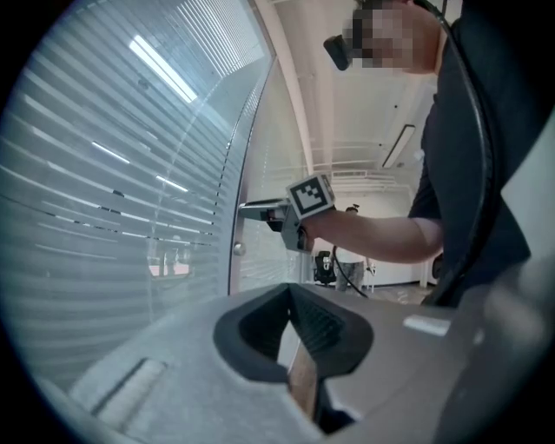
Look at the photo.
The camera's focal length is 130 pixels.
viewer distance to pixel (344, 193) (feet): 11
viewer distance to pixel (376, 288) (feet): 9
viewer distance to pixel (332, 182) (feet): 10
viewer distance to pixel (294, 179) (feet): 4
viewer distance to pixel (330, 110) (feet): 6
